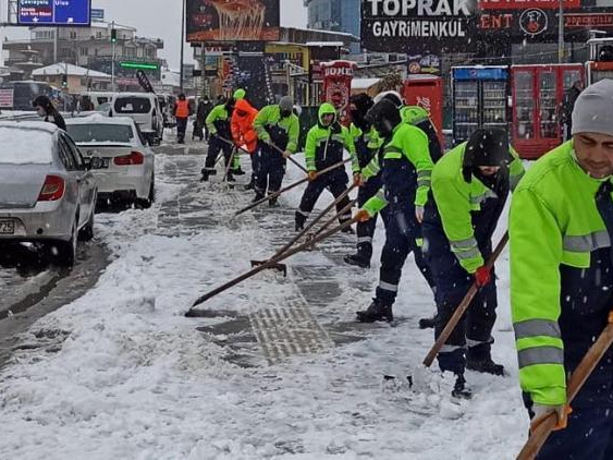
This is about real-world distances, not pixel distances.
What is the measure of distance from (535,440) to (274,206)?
12550 mm

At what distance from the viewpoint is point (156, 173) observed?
2214cm

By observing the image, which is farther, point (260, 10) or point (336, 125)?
point (260, 10)

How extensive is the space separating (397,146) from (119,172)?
7910 mm

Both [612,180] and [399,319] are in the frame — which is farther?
[399,319]

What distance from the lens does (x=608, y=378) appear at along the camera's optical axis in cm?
329

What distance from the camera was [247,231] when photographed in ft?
41.7

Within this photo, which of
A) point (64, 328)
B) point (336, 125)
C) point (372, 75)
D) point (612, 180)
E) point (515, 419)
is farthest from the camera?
point (372, 75)

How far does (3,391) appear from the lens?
5705 millimetres

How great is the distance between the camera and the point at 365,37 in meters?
34.7

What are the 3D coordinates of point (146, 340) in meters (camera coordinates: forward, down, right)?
(6.76, 0.73, -1.06)

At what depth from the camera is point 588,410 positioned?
3294 millimetres

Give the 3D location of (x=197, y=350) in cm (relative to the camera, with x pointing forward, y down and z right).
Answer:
(666, 78, -71)

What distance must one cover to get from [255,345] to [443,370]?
157 cm

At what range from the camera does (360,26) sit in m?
34.7

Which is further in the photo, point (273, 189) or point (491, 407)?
point (273, 189)

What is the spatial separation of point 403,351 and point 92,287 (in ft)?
11.0

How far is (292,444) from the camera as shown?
496 centimetres

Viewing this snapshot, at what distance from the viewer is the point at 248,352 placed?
6.79 m

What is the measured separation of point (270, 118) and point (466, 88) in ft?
31.5

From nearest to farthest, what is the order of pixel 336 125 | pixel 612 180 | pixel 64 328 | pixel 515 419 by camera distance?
1. pixel 612 180
2. pixel 515 419
3. pixel 64 328
4. pixel 336 125

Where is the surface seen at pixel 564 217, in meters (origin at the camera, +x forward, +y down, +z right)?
(3.21, -0.04, 0.81)

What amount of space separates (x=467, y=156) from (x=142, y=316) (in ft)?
10.1
